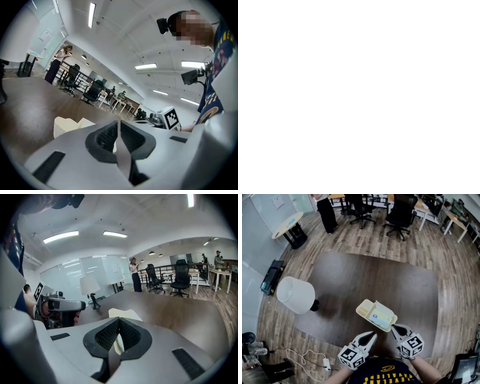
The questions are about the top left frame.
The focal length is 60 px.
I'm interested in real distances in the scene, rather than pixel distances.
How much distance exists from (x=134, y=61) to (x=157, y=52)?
1730 mm

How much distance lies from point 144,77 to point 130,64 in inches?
64.35

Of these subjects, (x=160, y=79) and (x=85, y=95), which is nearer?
(x=85, y=95)

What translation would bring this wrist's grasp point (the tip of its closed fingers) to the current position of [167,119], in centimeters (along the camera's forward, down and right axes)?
(3.5, 3.1, 15.3)

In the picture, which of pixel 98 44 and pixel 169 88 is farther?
pixel 169 88

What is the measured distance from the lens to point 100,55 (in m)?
3.006

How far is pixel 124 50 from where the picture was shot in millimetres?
3083

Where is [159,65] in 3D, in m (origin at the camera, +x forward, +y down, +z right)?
(2.539, -1.624, 2.252)

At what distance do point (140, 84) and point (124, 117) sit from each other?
3483 millimetres

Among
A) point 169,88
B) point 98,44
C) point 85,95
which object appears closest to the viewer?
point 85,95

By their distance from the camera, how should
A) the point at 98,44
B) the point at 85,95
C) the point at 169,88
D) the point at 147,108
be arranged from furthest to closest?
the point at 147,108, the point at 169,88, the point at 98,44, the point at 85,95

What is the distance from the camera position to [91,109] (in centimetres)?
58.9

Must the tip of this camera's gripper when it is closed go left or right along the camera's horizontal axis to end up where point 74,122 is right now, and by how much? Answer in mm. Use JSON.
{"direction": "left", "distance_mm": 223}

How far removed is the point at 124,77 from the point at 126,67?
786mm

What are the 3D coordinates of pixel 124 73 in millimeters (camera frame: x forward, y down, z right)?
(4119, -1560, 356)

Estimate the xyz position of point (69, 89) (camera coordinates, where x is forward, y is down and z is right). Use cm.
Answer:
(178.6, -17.8, -196.7)

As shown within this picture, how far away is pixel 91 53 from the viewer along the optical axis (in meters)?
2.694

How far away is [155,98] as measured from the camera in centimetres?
514.7

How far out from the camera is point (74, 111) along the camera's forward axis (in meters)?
0.370

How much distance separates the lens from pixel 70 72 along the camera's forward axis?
145.2 cm

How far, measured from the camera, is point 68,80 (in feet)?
4.838

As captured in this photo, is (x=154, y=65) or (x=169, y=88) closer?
(x=154, y=65)

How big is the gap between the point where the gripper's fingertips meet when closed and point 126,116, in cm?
426.6

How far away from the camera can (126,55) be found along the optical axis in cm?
345.0

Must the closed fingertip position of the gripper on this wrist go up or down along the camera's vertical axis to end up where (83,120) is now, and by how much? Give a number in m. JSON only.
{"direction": "down", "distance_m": 0.073}

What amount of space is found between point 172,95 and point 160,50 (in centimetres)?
392.1

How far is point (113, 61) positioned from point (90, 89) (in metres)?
2.601
